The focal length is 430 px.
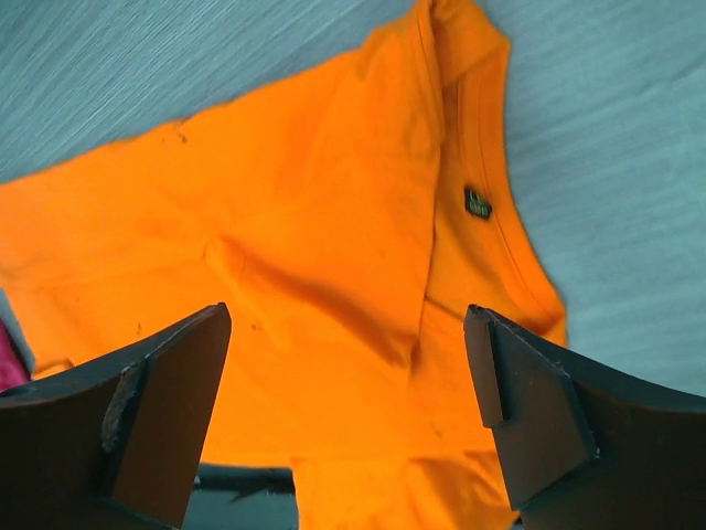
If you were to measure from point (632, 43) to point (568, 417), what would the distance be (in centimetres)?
18.6

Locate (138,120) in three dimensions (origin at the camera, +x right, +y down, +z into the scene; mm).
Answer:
(-169, -112, 335)

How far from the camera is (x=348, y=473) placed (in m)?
0.35

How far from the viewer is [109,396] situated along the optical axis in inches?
3.09

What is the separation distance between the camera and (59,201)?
1.342 feet

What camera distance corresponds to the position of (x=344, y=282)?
291 millimetres

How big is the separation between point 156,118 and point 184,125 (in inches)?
1.42

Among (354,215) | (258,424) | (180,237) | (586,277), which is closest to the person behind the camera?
(586,277)

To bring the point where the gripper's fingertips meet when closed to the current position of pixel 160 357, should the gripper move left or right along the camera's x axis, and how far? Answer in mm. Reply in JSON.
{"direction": "left", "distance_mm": 42}

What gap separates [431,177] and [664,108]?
11.1cm

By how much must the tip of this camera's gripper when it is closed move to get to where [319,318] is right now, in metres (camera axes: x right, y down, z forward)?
(-0.022, 0.021, 0.160)

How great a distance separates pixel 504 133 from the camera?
22.4 centimetres

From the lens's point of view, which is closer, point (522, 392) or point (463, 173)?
point (522, 392)

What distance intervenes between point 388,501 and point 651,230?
0.27 meters

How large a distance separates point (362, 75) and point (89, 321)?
0.39 metres

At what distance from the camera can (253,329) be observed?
346 mm

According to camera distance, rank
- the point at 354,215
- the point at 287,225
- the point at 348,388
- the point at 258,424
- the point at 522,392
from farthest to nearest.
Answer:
the point at 258,424, the point at 348,388, the point at 287,225, the point at 354,215, the point at 522,392

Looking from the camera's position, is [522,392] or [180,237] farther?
[180,237]

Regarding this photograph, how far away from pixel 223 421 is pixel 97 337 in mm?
170

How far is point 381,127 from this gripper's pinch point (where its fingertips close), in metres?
0.14

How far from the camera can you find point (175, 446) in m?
0.11

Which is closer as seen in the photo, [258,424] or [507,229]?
[507,229]

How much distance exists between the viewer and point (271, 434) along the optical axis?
0.38 metres

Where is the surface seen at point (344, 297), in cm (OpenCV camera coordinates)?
(-0.7, 2.2, 29.4)

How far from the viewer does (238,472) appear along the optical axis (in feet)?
1.39

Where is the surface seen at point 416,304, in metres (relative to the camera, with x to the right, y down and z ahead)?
(0.039, 0.025, 0.272)

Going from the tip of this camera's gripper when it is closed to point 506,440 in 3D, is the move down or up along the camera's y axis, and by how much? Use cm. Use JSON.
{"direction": "down", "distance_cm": 2.9}
